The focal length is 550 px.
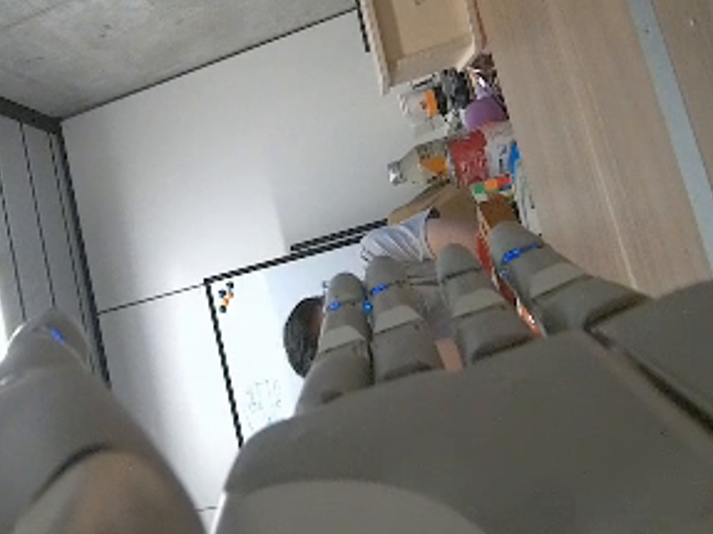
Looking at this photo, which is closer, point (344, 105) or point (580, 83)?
point (580, 83)

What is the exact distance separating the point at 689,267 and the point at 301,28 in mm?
2320

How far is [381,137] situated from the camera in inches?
91.28

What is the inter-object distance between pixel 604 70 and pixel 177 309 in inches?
88.75

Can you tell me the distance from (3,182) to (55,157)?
39.0 centimetres

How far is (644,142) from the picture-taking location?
0.944ft

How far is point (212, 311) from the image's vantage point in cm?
207.9

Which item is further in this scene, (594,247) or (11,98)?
(11,98)

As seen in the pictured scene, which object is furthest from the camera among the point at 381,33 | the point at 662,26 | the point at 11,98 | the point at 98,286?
the point at 98,286

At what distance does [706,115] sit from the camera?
233 mm

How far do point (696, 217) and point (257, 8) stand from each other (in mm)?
2094

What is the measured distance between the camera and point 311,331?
4.431 ft

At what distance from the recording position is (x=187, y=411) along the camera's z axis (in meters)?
2.338

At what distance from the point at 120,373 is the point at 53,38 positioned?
1.332 meters

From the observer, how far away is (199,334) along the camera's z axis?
2337mm

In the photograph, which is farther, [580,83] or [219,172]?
[219,172]

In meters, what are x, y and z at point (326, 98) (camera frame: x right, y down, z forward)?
(-0.137, -0.666, 2.341)

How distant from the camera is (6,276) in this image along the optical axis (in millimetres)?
1869

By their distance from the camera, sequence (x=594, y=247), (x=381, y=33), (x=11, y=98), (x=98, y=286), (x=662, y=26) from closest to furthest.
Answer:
(x=662, y=26) < (x=594, y=247) < (x=381, y=33) < (x=11, y=98) < (x=98, y=286)

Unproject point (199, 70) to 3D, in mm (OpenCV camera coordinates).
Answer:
(-711, -818, 2371)

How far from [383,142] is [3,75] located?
1527 millimetres

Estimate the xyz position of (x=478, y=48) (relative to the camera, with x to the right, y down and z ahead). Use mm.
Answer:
(126, -218, 617)

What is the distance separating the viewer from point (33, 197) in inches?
82.38
